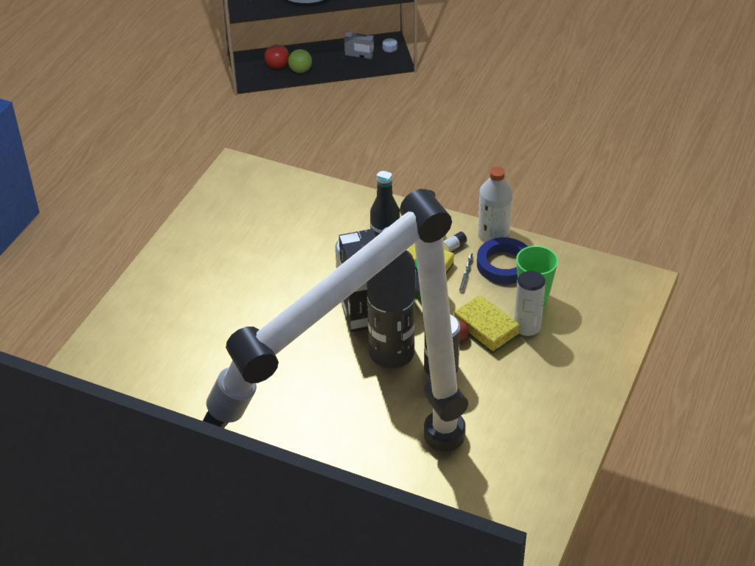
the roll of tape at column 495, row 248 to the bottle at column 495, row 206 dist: 0.1 m.
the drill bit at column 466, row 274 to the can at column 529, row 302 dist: 0.2 m.
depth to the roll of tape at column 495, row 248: 2.8 m.
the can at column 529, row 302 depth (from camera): 2.6 m.
